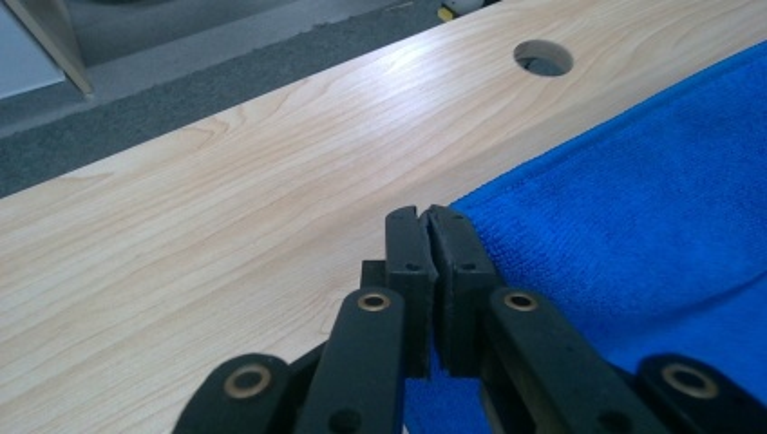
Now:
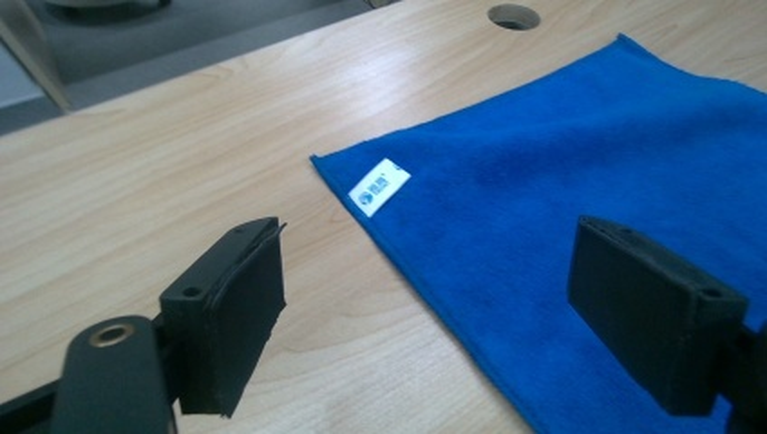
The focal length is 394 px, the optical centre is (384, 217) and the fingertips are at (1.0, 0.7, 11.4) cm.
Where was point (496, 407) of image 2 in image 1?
out of view
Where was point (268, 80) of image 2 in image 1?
[266, 139]
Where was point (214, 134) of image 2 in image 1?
[203, 210]
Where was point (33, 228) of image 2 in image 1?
[9, 325]
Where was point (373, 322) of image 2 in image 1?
out of view
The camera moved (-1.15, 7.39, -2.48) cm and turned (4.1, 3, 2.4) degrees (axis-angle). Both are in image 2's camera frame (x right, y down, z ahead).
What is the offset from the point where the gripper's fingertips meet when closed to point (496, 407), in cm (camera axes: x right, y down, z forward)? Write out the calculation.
Same point in image 1: out of view, so can't triangulate
Depth: about 16.6 cm
Right of the camera = (x - centre x) * depth / focal length = (496 - 384) * 16.6 / 394 = 4.7 cm
Down from the camera = (y - centre y) * depth / focal length = (407 - 217) * 16.6 / 394 = 8.0 cm
From the fingertips = (right, down, depth) - fingertips = (4.7, 8.0, 16.6) - (1.0, 0.7, 11.4) = (3.7, 7.3, 5.2) cm
Would closing now pinch that exact spot? no
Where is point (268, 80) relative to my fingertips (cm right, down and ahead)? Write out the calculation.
Same point in image 1: (266, 139)
Lens distortion: small
With the camera's turn undone = (266, 139) rotated by (-4.1, -3, -2.4) degrees = (242, 172)
Shift in y = 172 - 80 = 92 px
Pixels from centre = 172 - 217 = -45 px
Depth = (focal length * move down - pixels from centre * move ahead) / shift = (394 * 7.39 - (-45) * (-2.48)) / 92 = (2911.66 - 111.6) / 92 = 2800.06 / 92 = 30.4 cm
Right of the camera = (x - centre x) * depth / focal length = (268 - 384) * 30.4 / 394 = -9.0 cm
Down from the camera = (y - centre y) * depth / focal length = (80 - 217) * 30.4 / 394 = -10.6 cm
From the fingertips = (right, down, depth) - fingertips = (-9.0, -10.6, 30.4) - (1.0, 0.7, 11.4) = (-10.0, -11.3, 19.0) cm
Would closing now pinch that exact spot? no
